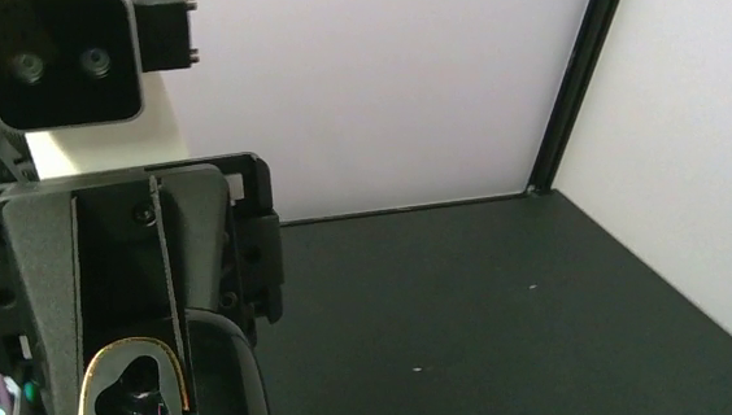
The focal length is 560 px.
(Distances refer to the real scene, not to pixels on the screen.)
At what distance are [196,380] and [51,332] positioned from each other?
42 millimetres

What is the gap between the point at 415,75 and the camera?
81.7 cm

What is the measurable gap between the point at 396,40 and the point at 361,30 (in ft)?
0.183

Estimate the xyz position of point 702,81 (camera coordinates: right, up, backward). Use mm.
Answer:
(414, 158, -743)

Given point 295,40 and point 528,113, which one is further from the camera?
point 528,113

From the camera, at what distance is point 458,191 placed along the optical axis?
0.968 metres

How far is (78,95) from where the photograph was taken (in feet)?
0.498

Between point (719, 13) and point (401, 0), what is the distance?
14.83 inches

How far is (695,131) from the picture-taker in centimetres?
76.1

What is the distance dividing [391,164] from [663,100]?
37.7 cm

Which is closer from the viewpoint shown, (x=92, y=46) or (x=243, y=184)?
(x=92, y=46)

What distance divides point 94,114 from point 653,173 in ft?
2.706

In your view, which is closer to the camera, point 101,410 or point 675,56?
point 101,410

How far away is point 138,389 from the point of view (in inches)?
4.87

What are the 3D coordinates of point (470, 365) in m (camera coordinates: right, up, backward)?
(0.111, -0.171, -0.633)

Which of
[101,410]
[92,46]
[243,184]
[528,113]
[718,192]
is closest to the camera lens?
[101,410]

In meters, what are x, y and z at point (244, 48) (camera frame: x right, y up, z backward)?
(-0.155, 0.203, -0.698)

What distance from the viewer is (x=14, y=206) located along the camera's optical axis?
0.477 ft

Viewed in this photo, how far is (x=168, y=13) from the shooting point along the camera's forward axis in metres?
0.153

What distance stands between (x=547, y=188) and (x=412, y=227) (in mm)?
315

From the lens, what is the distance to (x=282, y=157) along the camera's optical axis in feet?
2.639

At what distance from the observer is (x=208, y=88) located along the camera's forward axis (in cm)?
70.5

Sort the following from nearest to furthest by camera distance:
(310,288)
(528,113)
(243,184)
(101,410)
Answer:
(101,410), (243,184), (310,288), (528,113)
